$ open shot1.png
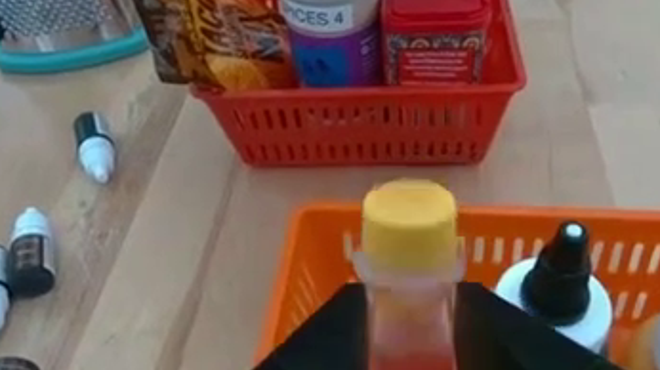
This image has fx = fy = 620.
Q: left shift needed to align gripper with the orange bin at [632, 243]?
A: no
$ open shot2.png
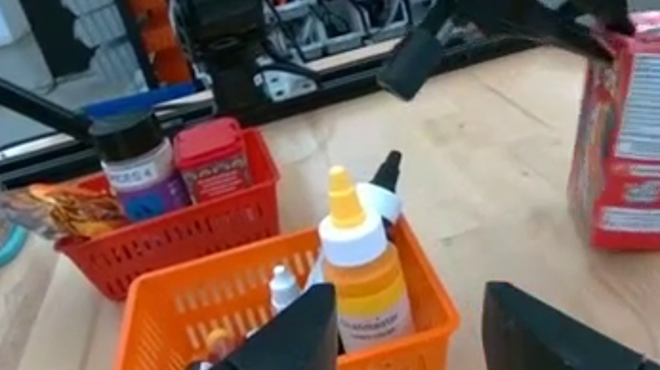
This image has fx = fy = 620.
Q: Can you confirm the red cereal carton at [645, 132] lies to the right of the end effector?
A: yes
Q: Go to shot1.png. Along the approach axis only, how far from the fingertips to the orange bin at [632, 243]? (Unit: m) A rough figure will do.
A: 0.10 m
